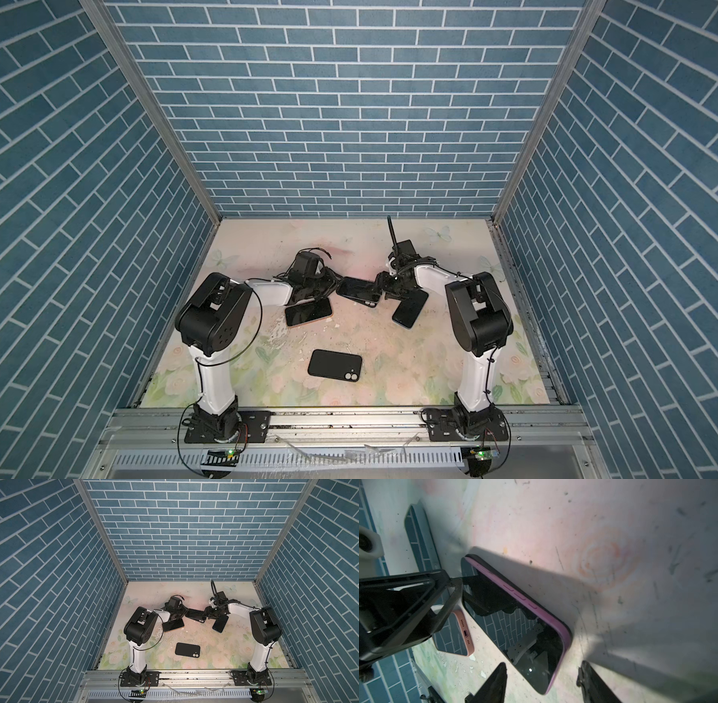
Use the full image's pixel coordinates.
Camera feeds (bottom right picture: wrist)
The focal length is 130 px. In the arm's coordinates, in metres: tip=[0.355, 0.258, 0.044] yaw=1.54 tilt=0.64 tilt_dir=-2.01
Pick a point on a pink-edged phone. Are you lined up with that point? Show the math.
Pink-edged phone: pixel (454, 634)
Where the gripper would land, going straight down: (551, 654)
Offset right in the picture ≈ -0.186 m
Offset up in the picture ≈ -0.038 m (measured in the arm's xy plane; from this camera angle, the point appears above the landing spot)
Picture right, in the arm's axes = (cos(yaw), sin(yaw)) = (cos(1.54), sin(1.54)) = (0.031, 1.000)
Picture up, in the arm's axes = (-sin(yaw), cos(yaw)) = (-1.000, 0.031)
Move = offset right × picture right + offset up × picture up = -0.186 × (0.031, 1.000) + (-0.038) × (-1.000, 0.031) = (0.032, -0.187) m
Target = tip + move = (0.355, 0.258) + (0.032, -0.187) = (0.387, 0.071) m
Distance to move = √(0.032² + (-0.187)²) = 0.190 m
Lined up (within 0.02 m)? 0.190 ≥ 0.02, so no
